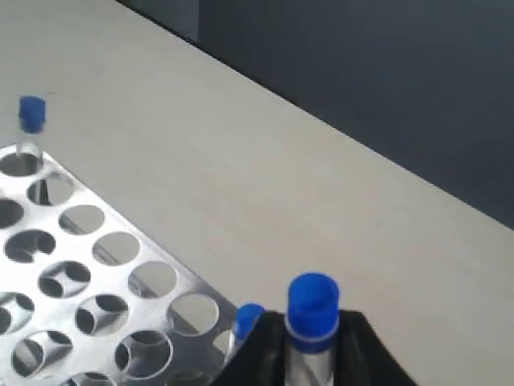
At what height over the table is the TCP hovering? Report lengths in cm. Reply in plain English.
The drop is 16.6cm.
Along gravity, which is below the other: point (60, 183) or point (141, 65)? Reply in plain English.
It's point (141, 65).
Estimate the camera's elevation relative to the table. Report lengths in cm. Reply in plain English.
The camera is at 26.7cm.
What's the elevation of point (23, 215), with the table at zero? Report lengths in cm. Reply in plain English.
Its height is 8.6cm.
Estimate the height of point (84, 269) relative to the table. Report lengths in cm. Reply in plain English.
It's 8.2cm up.
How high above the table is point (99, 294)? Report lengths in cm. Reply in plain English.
It's 8.5cm up.
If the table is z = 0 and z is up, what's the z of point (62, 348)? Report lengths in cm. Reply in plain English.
Its height is 8.0cm.
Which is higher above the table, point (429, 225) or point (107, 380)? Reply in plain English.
It's point (107, 380).
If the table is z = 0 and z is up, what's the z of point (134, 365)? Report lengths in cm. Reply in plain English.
It's 7.7cm up.
